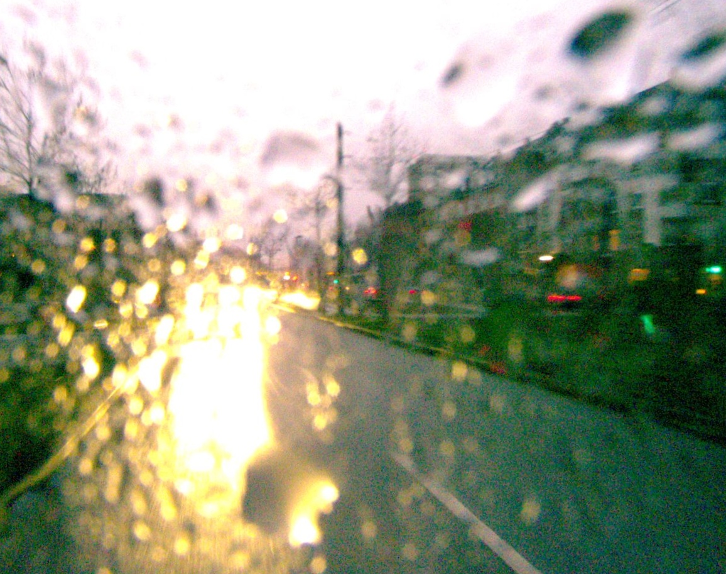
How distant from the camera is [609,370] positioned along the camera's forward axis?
10.5m

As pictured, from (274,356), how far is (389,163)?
1011 cm

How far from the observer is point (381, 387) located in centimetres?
942

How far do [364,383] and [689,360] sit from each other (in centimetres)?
766

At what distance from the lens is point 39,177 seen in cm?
1628

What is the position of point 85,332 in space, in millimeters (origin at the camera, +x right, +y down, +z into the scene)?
(-9391, 1535, 17696)

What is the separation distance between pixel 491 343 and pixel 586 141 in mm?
56736

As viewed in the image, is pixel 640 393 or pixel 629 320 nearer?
pixel 640 393

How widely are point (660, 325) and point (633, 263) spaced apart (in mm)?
37055

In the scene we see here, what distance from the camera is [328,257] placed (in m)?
29.1

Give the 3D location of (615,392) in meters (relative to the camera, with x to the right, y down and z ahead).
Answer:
(3.16, 1.39, 8.51)

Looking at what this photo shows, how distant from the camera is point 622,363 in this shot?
11.7m

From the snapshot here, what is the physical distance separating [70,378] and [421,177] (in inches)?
561

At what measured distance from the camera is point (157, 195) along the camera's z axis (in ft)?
101

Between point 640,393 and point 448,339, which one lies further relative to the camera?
point 448,339

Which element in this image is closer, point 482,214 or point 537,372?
point 537,372

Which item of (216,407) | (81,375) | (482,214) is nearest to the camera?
(216,407)

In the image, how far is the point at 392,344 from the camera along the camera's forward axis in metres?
15.0

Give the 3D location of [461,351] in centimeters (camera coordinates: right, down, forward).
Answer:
(186, 134, 1252)

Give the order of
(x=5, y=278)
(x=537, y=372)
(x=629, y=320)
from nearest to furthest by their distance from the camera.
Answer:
(x=537, y=372), (x=629, y=320), (x=5, y=278)

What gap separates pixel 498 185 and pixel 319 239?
5418 centimetres

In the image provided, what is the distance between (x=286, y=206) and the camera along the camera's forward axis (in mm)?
30428

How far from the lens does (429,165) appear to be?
19932 millimetres
